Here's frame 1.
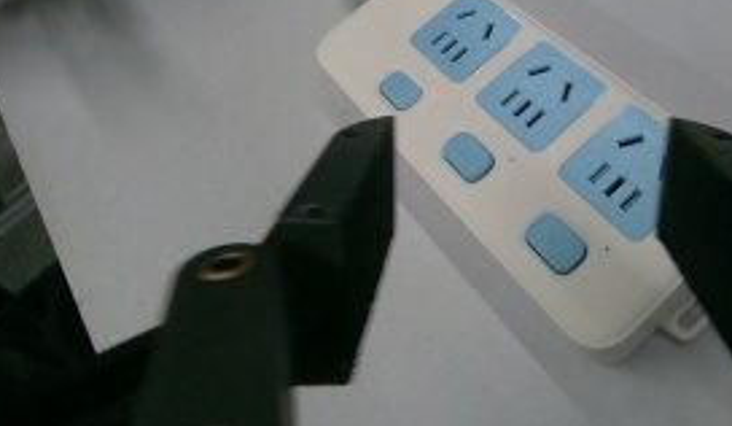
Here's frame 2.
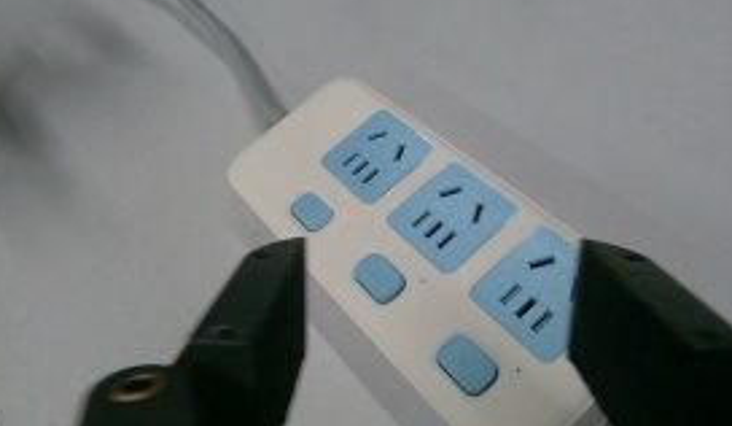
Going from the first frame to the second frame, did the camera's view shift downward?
no
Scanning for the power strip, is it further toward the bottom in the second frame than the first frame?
yes
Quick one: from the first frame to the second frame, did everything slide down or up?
down
